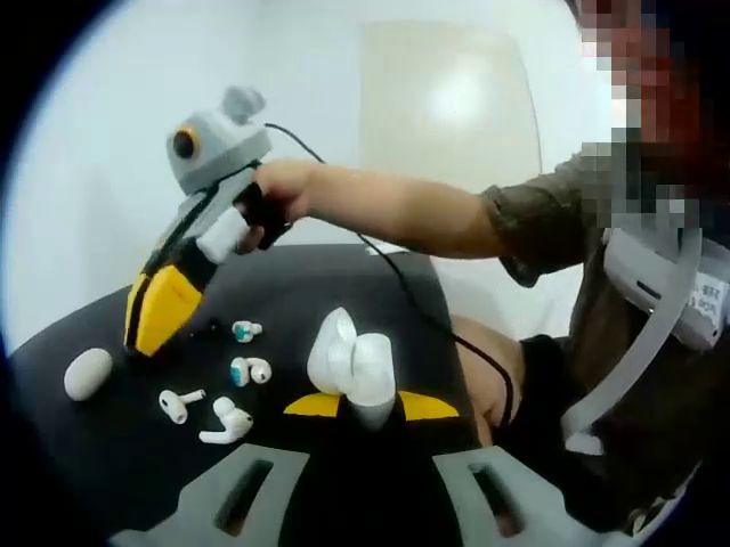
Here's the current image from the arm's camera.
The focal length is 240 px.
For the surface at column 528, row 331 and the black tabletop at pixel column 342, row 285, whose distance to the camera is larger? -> surface at column 528, row 331
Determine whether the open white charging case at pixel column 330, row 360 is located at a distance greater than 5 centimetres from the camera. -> yep
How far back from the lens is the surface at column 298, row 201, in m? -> 0.190
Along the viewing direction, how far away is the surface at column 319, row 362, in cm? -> 10.0
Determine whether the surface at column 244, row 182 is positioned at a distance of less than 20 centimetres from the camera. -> yep
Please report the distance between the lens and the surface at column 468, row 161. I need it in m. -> 0.626
